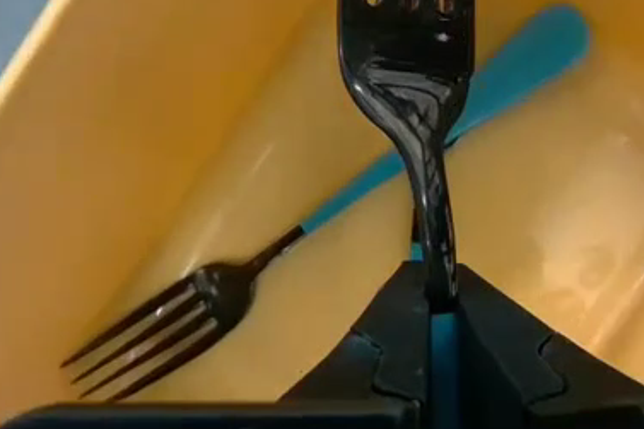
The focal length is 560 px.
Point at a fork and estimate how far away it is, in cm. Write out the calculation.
Location: (405, 35)
Endpoints: (347, 86), (464, 96)
Size in the image = √((464 − 347)² + (96 − 86)²) = 117 px
Physical size ≈ 2.0 cm
Distance = focal length × physical size ÷ size in the image = 560 × 2.0 ÷ 117 = 9.6 cm
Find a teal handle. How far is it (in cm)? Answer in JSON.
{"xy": [545, 48], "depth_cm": 14.8}
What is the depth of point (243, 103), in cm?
15.5
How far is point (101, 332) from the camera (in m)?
0.159
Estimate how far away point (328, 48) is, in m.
0.158
